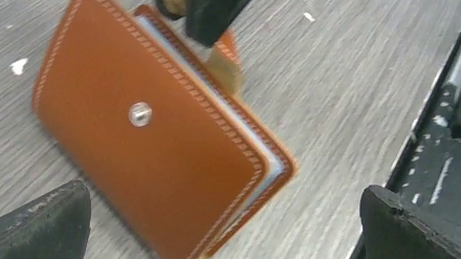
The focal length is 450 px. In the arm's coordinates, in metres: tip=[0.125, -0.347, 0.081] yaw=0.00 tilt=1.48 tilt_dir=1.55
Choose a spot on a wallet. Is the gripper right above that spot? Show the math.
Wallet: at (184, 163)
Going straight down, the gripper lands at: (220, 204)
Offset right in the image ≈ -0.013 m
Offset up in the image ≈ 0.016 m
Image right, in the arm's axes = (cos(yaw), sin(yaw)) = (cos(0.00), sin(0.00)) = (1.000, 0.000)
Image up, in the arm's axes = (-sin(yaw), cos(yaw)) = (0.000, 1.000)
Move = offset right * image right + offset up * image up = -0.013 * (1.000, 0.000) + 0.016 * (0.000, 1.000) = (-0.013, 0.016) m
Goal = tip + move = (0.125, -0.347) + (-0.013, 0.016) = (0.112, -0.331) m
Length of the move = sqrt((-0.013)^2 + 0.016^2) = 0.021 m
Lined up (within 0.02 m)? 0.021 >= 0.02, so no
